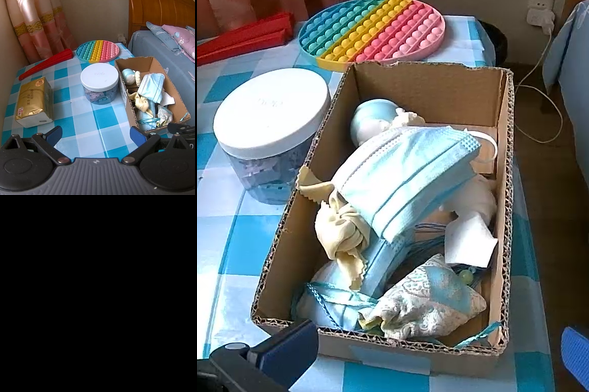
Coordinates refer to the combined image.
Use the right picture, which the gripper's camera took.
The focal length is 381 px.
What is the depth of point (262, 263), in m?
0.274
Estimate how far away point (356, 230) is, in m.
0.225
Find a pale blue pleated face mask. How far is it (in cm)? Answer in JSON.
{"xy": [404, 173], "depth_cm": 21.8}
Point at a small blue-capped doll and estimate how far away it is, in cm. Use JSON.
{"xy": [371, 117], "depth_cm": 28.5}
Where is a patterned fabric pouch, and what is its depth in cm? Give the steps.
Location: (424, 306)
Opposite edges: (399, 281), (441, 336)
Size in pixels = sqrt((441 - 399)**2 + (336 - 281)**2) = 69 px
True size ~ 4.0 cm
Distance = focal length * true size / size in pixels = 381 * 4.0 / 69 = 22.1 cm
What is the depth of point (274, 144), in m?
0.250
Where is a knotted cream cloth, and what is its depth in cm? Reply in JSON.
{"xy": [343, 230], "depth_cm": 21.6}
